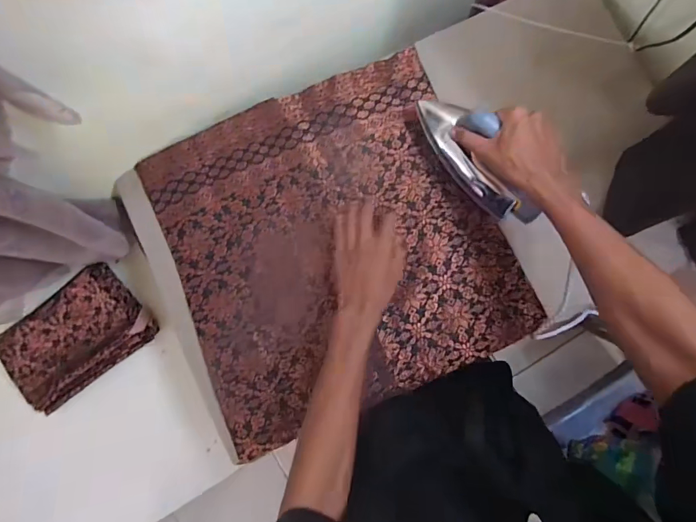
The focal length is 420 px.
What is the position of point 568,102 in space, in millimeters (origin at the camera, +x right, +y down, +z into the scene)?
(344, -247, 662)

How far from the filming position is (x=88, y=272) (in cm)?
78.0

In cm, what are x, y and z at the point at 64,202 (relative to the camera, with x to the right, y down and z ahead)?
(-39.3, -8.0, 58.2)

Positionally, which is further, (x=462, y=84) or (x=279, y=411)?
(x=462, y=84)

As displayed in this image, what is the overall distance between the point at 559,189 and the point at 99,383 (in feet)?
2.73

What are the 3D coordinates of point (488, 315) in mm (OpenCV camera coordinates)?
(204, 79, 618)

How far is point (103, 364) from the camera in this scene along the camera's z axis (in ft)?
2.57

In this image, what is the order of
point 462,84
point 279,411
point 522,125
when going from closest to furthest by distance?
point 522,125
point 279,411
point 462,84

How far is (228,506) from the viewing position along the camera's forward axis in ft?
5.35

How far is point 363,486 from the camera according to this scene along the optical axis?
1.497 ft

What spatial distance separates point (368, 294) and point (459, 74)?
15.68 inches

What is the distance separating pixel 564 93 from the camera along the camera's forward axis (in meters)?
0.66

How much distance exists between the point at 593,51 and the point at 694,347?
0.49 metres

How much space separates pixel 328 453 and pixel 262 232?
347mm

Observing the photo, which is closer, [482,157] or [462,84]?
[482,157]

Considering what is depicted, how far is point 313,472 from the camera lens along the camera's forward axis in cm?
42.7

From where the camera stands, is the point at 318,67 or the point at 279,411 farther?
the point at 318,67

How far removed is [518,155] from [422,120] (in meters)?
0.17

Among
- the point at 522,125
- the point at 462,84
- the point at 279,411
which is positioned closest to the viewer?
the point at 522,125

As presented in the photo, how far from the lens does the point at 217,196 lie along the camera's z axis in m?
0.67

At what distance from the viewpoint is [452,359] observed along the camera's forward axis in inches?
24.17

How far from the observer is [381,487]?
17.48 inches

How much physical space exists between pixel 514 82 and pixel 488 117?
0.642ft
